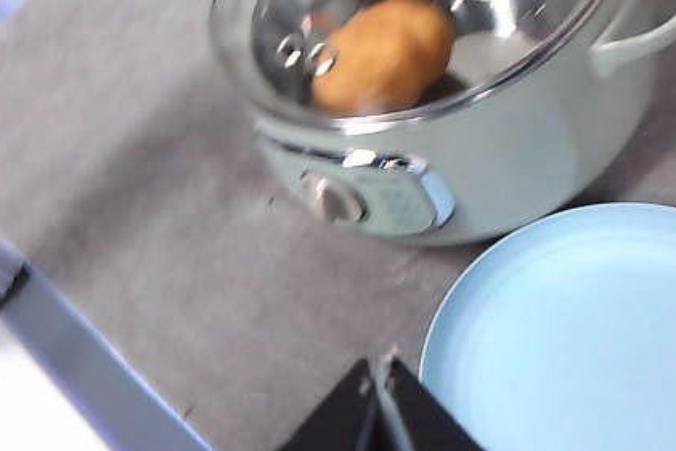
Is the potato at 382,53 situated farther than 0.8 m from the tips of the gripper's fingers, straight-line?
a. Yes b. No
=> b. No
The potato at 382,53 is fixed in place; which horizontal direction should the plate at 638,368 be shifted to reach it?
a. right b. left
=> b. left
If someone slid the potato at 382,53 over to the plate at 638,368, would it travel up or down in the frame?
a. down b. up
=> a. down
